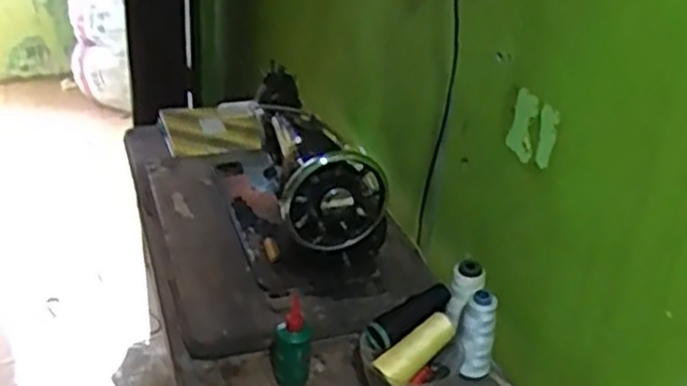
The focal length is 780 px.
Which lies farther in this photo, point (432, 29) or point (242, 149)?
point (242, 149)

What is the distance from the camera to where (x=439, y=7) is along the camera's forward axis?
3.804ft

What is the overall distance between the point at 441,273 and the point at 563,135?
0.344 metres

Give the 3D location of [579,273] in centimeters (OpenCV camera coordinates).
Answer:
(25.8, 8.8, 86.6)

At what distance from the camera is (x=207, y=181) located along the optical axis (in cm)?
128.7

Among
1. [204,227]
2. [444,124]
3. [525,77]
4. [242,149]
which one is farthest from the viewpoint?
[242,149]

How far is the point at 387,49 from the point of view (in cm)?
130.4

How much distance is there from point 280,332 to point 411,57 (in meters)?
0.574

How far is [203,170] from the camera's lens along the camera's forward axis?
1.301 meters

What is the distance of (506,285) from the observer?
3.258 feet

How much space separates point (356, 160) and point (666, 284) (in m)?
0.380

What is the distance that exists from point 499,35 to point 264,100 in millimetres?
375

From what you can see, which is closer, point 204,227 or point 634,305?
point 634,305

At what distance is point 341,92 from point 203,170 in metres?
0.281

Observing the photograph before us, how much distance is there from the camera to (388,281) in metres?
1.107

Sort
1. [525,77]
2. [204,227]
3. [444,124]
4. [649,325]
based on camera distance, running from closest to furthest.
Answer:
[649,325]
[525,77]
[444,124]
[204,227]

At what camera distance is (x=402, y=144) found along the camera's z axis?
49.35 inches

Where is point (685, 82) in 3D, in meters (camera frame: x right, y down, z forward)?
(0.295, -0.096, 0.680)

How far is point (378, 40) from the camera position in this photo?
1.296 metres

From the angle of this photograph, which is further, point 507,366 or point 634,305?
point 507,366

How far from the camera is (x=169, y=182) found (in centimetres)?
125.2

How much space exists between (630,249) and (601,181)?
3.38 inches

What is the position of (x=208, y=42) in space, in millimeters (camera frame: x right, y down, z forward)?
(-411, -459, 2351)
